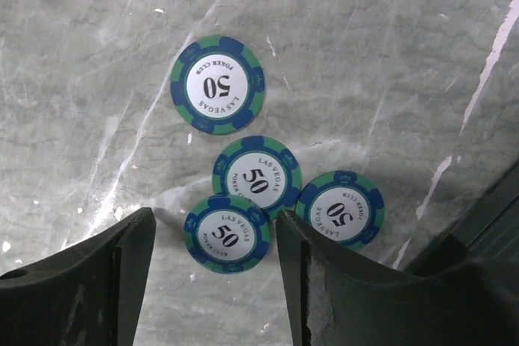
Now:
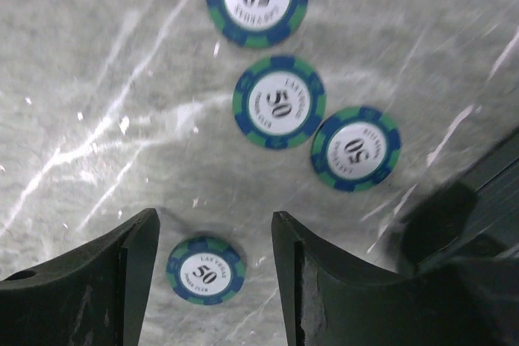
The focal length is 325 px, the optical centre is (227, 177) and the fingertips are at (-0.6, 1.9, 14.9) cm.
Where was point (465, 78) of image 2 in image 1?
[437, 131]
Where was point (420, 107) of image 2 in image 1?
[396, 164]
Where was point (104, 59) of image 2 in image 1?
[94, 160]
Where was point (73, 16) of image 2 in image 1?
[64, 128]
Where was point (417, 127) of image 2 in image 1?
[397, 184]
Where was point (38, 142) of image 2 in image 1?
[47, 236]
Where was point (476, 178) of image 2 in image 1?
[468, 230]
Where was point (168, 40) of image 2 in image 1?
[145, 137]
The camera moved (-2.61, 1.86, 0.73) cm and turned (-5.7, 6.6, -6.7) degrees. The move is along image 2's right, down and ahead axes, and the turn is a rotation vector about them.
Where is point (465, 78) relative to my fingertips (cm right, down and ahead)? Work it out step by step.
In image 1: (437, 131)
Lens distortion: small
Corrected for the turn = (437, 131) rotated by (5.7, -6.6, 6.7) degrees = (396, 123)
Disparity in x = 396 - 465 = -69 px
Pixels from centre = 396 - 227 = 169 px
Depth = (focal length * move right - pixels from centre * move ahead) / disparity = (325 * (-2.61) - 169 * 0.73) / (-69) = (-848.25 - 123.37) / (-69) = -971.62 / (-69) = 14.1 cm
Right of the camera: about 10.5 cm
Down from the camera: about -4.4 cm
Offset = (right, down, depth) - fingertips = (10.5, -4.4, 14.1) - (-0.6, 1.9, 14.9) = (11.1, -6.3, -0.8) cm
Between the fingers? no
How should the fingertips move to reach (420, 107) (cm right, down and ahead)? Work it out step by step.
In image 1: (396, 164)
Lens distortion: small
Corrected for the turn = (396, 164) rotated by (5.7, -6.6, 6.7) degrees = (354, 150)
Disparity in x = 354 - 420 = -66 px
Pixels from centre = 354 - 227 = 127 px
Depth = (focal length * move right - pixels from centre * move ahead) / disparity = (325 * (-2.61) - 127 * 0.73) / (-66) = (-848.25 - 92.71) / (-66) = -940.96 / (-66) = 14.3 cm
Right of the camera = (x - centre x) * depth / focal length = (420 - 227) * 14.3 / 325 = 8.5 cm
Down from the camera = (y - centre y) * depth / focal length = (107 - 177) * 14.3 / 325 = -3.1 cm
Offset = (right, down, depth) - fingertips = (8.5, -3.1, 14.3) - (-0.6, 1.9, 14.9) = (9.1, -5.0, -0.6) cm
Between the fingers? no
